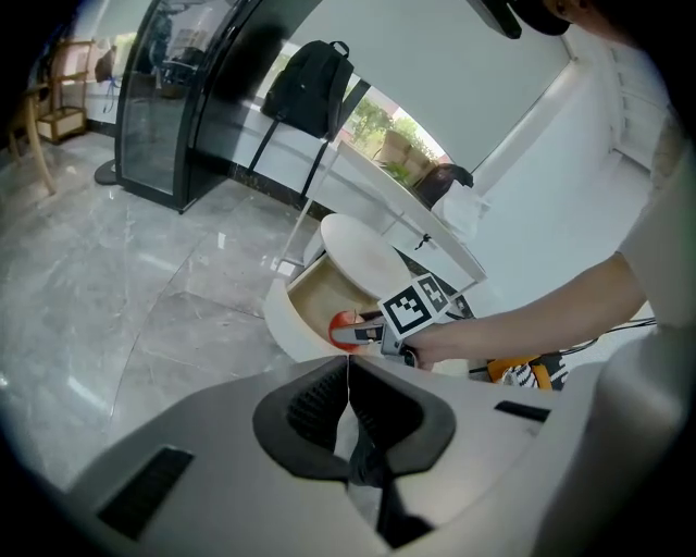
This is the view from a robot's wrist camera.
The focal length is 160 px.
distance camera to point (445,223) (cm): 33
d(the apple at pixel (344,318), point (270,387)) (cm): 26
